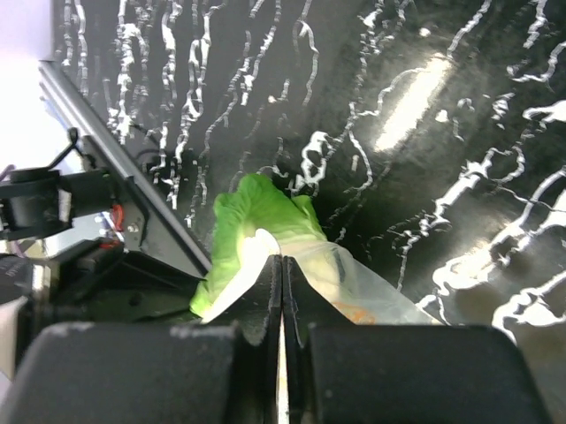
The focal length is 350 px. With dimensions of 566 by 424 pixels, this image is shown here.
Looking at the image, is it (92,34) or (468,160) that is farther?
(92,34)

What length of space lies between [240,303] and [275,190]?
0.198m

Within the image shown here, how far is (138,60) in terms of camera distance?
40.2cm

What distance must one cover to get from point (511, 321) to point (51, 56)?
731 millimetres

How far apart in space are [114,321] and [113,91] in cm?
38.0

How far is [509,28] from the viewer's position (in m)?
0.170

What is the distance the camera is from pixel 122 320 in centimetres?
19.4

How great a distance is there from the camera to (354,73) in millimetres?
230

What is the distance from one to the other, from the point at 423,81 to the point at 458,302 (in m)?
0.139

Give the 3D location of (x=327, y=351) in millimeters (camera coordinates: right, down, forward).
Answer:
(5, 15, 39)

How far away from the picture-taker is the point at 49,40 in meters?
0.571

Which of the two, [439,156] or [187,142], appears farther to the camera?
[187,142]

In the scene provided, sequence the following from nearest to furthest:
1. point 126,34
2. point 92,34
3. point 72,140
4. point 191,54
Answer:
point 191,54 → point 126,34 → point 92,34 → point 72,140

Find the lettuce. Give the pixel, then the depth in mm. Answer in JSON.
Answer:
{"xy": [248, 212], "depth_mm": 249}

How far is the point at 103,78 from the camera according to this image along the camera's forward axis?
0.474m

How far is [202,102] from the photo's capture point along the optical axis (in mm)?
343

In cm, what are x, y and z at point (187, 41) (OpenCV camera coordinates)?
(-9.6, -17.1, 33.5)

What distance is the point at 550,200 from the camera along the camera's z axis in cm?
17.6
